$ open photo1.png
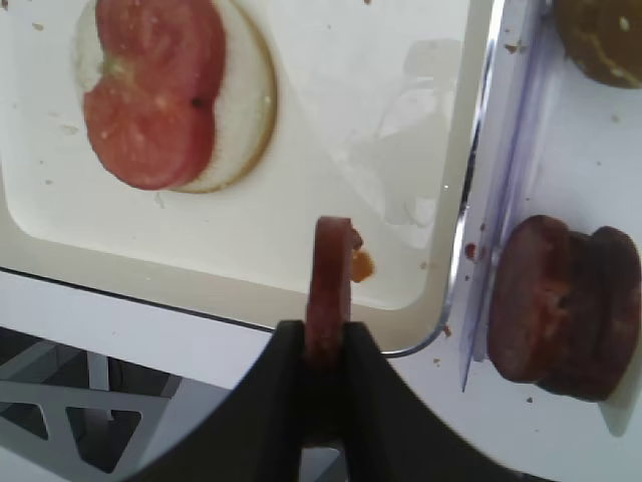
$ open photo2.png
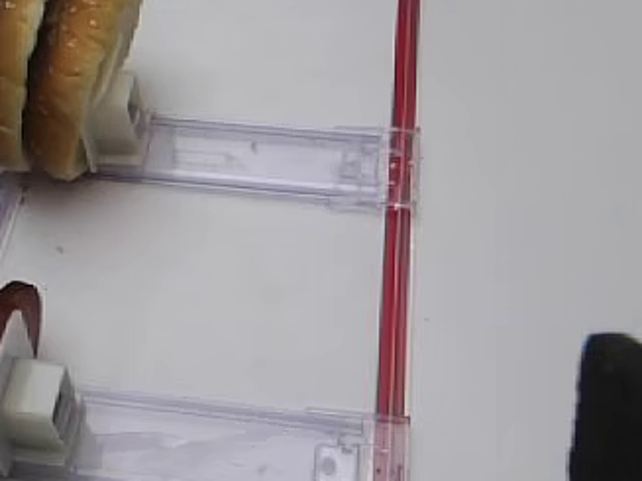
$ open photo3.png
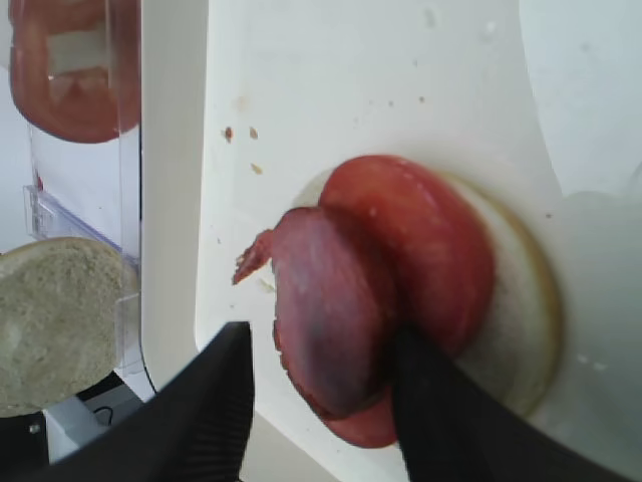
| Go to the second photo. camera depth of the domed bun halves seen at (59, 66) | 13.2 inches |
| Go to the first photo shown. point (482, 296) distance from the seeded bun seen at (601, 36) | 4.9 inches |
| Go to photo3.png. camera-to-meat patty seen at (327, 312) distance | 4.7 inches |
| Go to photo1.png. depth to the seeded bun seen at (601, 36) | 4.8 inches |
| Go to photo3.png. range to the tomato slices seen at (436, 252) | 4.7 inches |
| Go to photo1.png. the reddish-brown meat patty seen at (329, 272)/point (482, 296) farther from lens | Point (482, 296) |
